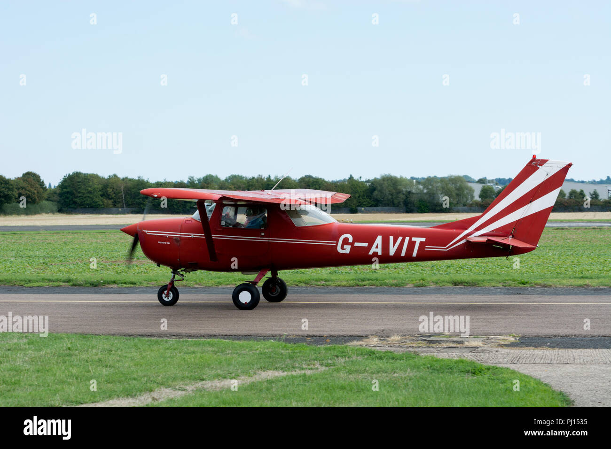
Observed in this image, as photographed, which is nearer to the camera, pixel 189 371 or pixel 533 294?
pixel 189 371

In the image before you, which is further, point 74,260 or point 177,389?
point 74,260

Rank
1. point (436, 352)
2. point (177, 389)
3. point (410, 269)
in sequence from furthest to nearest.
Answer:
point (410, 269) → point (436, 352) → point (177, 389)

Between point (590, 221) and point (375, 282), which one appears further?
point (590, 221)

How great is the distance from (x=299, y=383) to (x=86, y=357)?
3569mm

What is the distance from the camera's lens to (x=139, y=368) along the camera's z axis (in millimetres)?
8172

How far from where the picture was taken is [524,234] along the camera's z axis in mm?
13969

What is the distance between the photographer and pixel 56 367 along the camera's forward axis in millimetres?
8258

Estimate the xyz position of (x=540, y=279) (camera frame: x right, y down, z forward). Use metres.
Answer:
(7.45, 1.75, 18.52)

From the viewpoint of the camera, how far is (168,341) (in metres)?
10.3

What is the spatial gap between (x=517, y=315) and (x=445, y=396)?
6821mm

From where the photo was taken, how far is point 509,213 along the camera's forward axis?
46.2 feet

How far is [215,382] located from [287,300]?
8.24 m

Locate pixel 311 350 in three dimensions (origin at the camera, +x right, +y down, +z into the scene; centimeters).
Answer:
(10, 202, 939)

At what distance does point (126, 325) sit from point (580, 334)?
8.96m

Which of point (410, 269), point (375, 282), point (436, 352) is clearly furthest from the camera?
point (410, 269)

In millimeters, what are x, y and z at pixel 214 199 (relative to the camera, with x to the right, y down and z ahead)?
(-2052, -557, 13195)

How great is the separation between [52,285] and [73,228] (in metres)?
47.1

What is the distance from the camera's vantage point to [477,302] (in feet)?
48.3

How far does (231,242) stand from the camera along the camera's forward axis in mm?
14789

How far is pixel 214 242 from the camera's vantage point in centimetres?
1480

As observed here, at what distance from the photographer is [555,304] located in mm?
14219

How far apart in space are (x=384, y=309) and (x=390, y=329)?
238 centimetres
